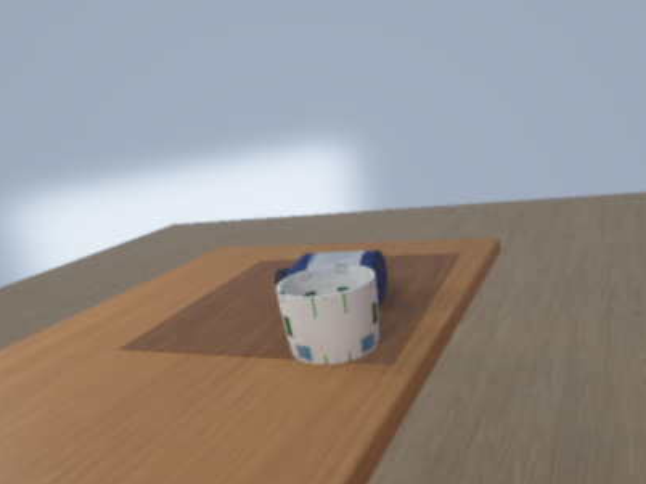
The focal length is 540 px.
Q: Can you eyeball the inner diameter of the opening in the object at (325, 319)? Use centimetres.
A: 9.9 cm.
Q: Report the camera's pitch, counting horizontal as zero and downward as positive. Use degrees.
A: 13 degrees.
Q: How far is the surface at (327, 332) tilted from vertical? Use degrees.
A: 4 degrees.
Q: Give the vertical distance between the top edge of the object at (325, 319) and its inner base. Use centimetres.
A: 7.0 cm.
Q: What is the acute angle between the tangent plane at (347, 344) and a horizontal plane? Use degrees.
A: 85 degrees.
